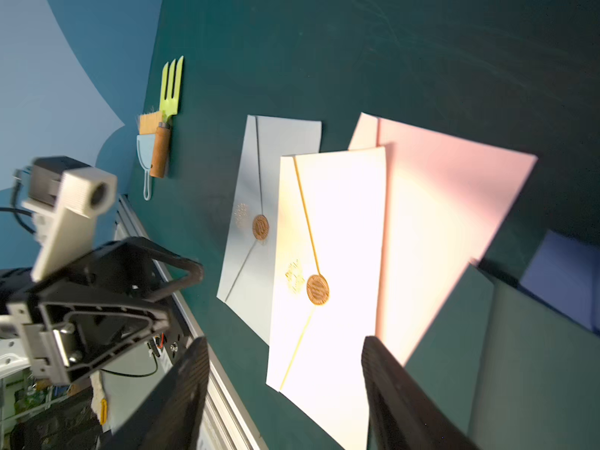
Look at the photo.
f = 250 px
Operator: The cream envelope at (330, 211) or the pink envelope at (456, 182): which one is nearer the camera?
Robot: the pink envelope
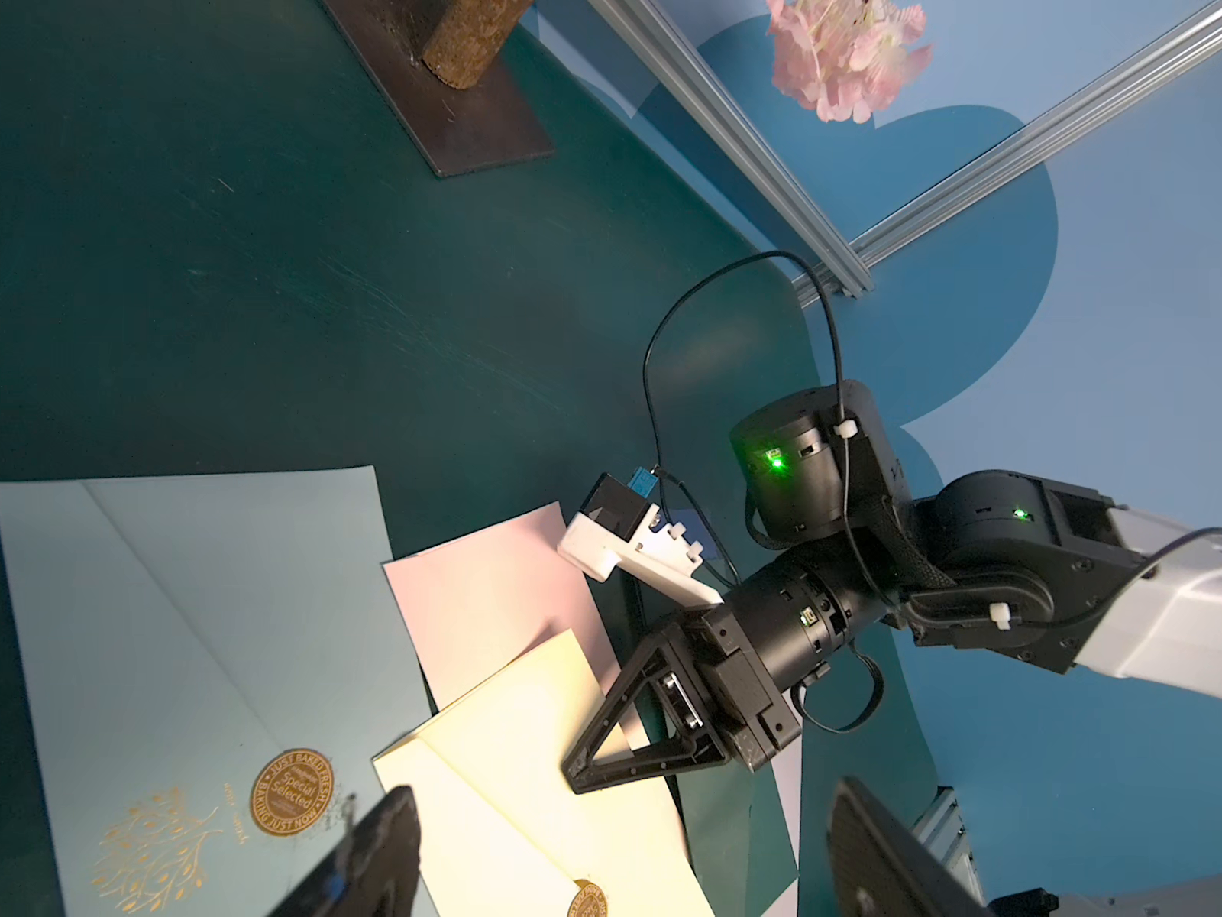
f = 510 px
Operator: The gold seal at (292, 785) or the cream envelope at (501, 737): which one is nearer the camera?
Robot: the gold seal
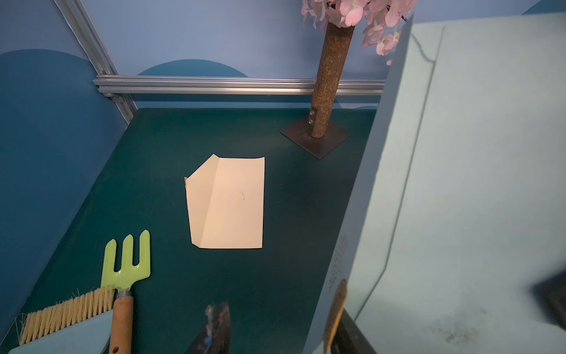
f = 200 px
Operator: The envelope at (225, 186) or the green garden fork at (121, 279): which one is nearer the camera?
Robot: the green garden fork
